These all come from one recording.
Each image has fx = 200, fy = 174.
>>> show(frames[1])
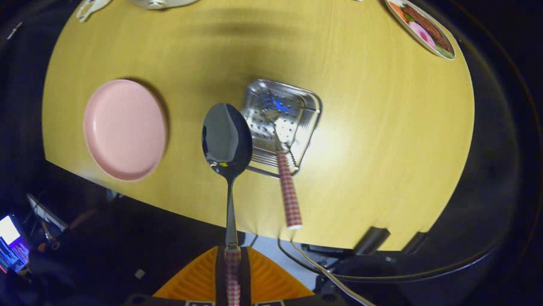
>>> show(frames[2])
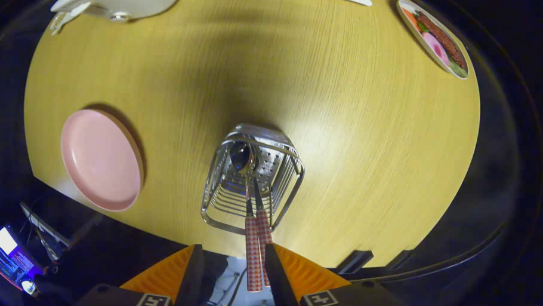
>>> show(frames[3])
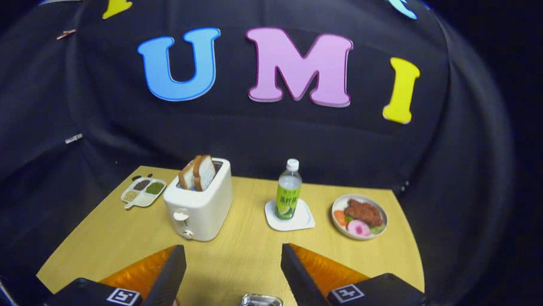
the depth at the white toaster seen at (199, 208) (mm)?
379
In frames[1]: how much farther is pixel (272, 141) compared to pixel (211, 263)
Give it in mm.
168
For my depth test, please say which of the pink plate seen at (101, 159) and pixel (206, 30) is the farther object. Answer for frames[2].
pink plate seen at (101, 159)
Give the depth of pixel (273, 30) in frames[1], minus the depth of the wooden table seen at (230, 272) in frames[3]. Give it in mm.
-122
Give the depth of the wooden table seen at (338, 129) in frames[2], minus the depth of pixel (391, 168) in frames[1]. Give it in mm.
-47
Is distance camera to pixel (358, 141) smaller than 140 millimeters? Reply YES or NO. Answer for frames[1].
NO
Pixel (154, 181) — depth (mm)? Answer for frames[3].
669
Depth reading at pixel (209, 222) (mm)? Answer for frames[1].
327
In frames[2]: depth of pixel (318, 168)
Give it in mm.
255
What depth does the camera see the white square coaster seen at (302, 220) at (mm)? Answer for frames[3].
527
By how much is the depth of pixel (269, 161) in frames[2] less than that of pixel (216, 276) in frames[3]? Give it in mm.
100
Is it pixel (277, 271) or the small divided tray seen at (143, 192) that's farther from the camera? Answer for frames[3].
small divided tray seen at (143, 192)
